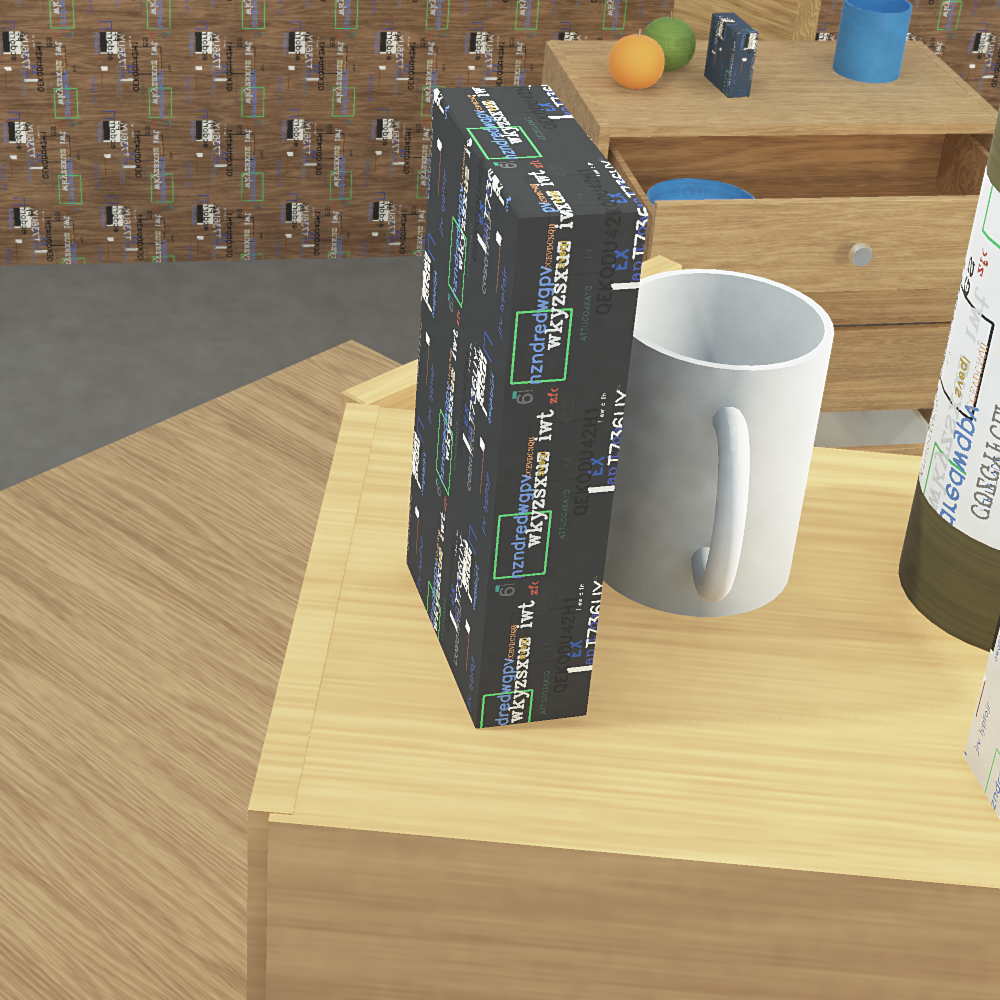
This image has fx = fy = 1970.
Please tell me the depth of the box near (519,395) as seen from the camera.
Answer:
555 mm
Which one is deeper in the image, the surface at (710,463) or the surface at (913,43)?
Answer:
the surface at (913,43)
From where the camera stands, is the surface at (867,182) or the mug near (713,436) closer?
Answer:
the mug near (713,436)
Q: distance between the box near (519,395) and the mug near (713,436)?
Answer:
107 mm
